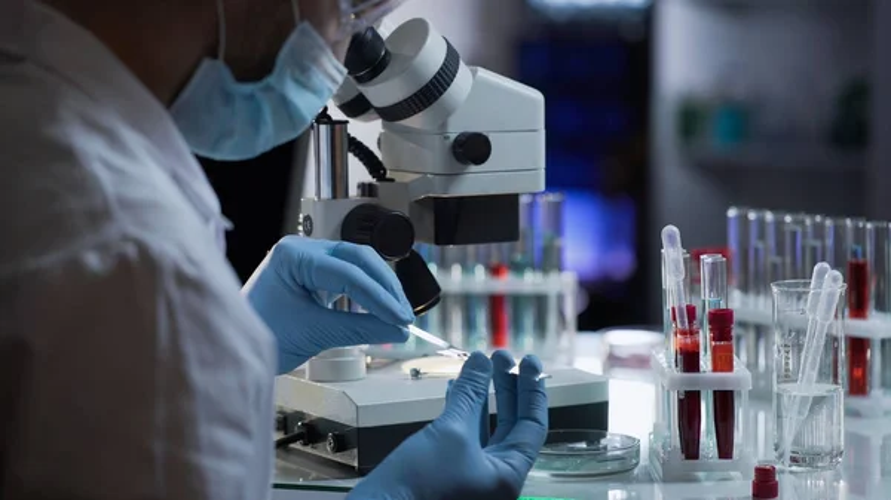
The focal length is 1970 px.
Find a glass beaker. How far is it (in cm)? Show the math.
Location: (811, 401)
Endpoints: (801, 281), (813, 468)
Span in pixels = sqrt((813 - 801)**2 + (468 - 281)**2) = 187 px
Real span ~ 14.4 cm
Depth = focal length * real span / span in pixels = 1970 * 14.4 / 187 = 151.7 cm
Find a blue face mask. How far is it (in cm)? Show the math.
Location: (259, 103)
Endpoints: (184, 135), (339, 61)
Span in pixels = sqrt((339 - 184)**2 + (135 - 61)**2) = 172 px
Real span ~ 11.3 cm
Depth = focal length * real span / span in pixels = 1970 * 11.3 / 172 = 129.4 cm
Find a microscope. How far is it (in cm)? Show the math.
Location: (406, 205)
Endpoints: (366, 472), (441, 36)
Span in pixels = sqrt((441 - 366)**2 + (472 - 36)**2) = 442 px
Real span ~ 35.9 cm
Depth = focal length * real span / span in pixels = 1970 * 35.9 / 442 = 160.0 cm
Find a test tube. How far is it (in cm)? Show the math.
Location: (710, 303)
Endpoints: (709, 448), (713, 254)
Span in pixels = sqrt((713 - 709)**2 + (448 - 254)**2) = 194 px
Real span ~ 15.0 cm
Depth = focal length * real span / span in pixels = 1970 * 15.0 / 194 = 152.3 cm
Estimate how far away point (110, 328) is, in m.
1.131
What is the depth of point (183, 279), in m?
1.147
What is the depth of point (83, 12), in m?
1.218
